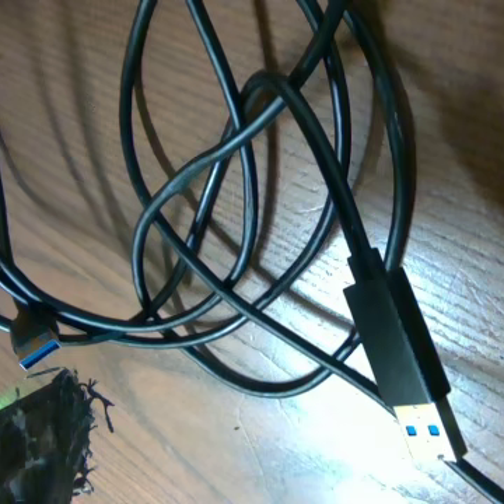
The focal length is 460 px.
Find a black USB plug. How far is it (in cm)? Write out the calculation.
Pixel: (396, 340)
Endpoints: (365, 258), (440, 458)
Span in pixels = √((440 - 365)² + (458 - 258)²) = 214 px
Actual span ≈ 4.6 cm
Depth = focal length · actual span / span in pixels = 460 · 4.6 / 214 = 9.9 cm
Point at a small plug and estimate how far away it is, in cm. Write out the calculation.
Pixel: (35, 329)
Endpoints: (30, 310), (38, 361)
Span in pixels = √((38 - 30)² + (361 - 310)²) = 52 px
Actual span ≈ 1.9 cm
Depth = focal length · actual span / span in pixels = 460 · 1.9 / 52 = 16.8 cm
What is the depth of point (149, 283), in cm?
19.4
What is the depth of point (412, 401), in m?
0.097
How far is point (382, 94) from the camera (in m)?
0.129
